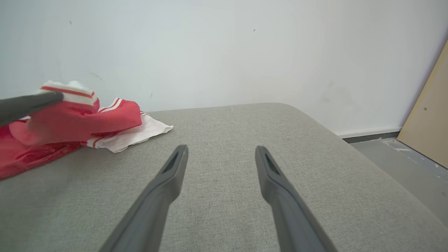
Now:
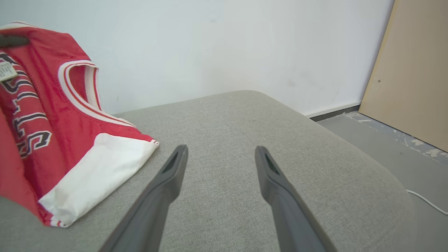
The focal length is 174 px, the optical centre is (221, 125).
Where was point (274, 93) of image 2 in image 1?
[306, 108]
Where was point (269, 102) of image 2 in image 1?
[305, 120]
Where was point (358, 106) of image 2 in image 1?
[397, 133]
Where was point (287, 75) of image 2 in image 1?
[323, 91]
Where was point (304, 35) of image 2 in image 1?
[347, 51]
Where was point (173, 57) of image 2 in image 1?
[209, 62]
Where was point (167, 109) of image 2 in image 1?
[198, 113]
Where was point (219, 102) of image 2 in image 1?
[251, 113]
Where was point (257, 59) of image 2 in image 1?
[294, 71]
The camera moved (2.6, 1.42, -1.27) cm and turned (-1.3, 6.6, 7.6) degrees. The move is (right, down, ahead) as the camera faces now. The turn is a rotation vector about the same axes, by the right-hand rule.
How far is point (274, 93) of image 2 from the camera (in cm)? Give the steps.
Same point in image 1: (306, 108)
Lens distortion: small
Corrected for the turn = (306, 108) rotated by (1.3, -6.6, -7.6) degrees = (280, 96)
Shift in x = 280 − 274 = 6 px, too small to triangulate
Depth ≈ 81.8 cm
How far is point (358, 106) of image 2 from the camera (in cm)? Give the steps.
Same point in image 1: (397, 133)
Lens distortion: too large to triangulate
Depth ≈ 106.6 cm
